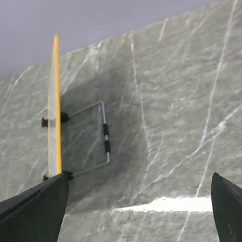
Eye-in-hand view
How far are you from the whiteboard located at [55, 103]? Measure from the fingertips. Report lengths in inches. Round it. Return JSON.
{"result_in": 14}
